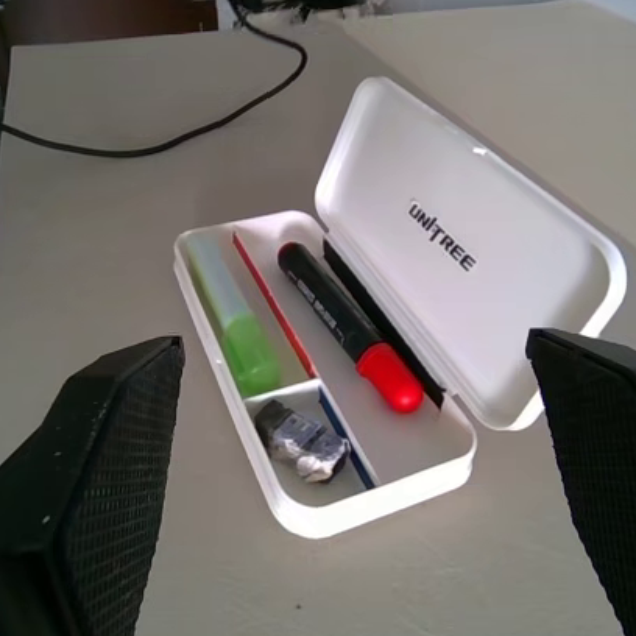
**Question:** Checking: how far is the eraser from my camera right now? No need to be exact.
**Answer:** about 25 cm

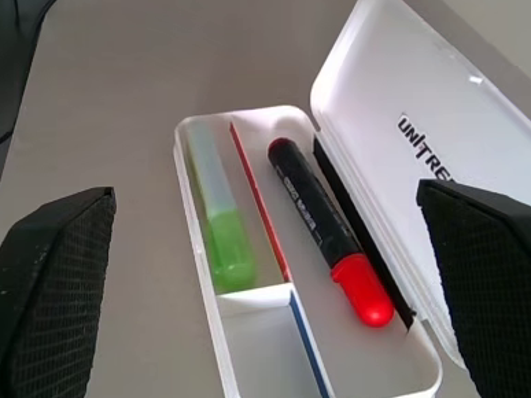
**Question:** Checking: how far is the black red-tipped marker from my camera right now? No need to be exact.
**Answer:** about 28 cm

